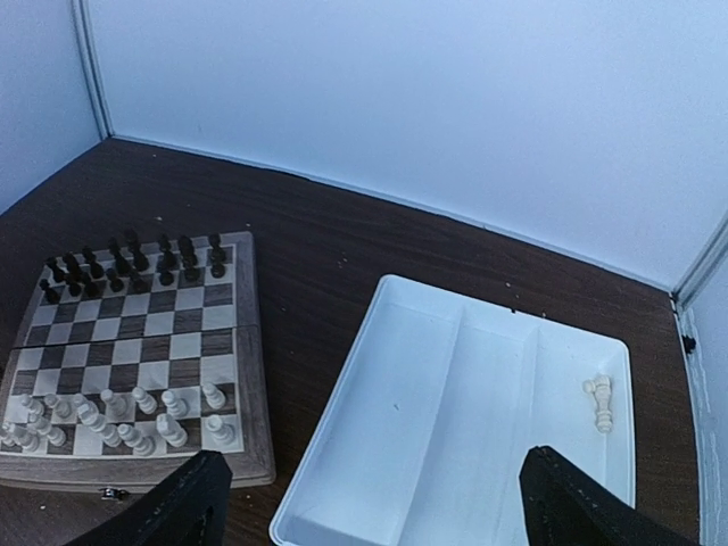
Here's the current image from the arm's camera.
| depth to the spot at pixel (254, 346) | 33.2 cm |
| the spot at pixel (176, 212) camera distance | 50.2 cm |
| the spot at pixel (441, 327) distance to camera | 39.1 cm |
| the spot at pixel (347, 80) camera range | 48.8 cm |
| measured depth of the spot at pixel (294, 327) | 38.3 cm |
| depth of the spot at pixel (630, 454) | 25.5 cm |
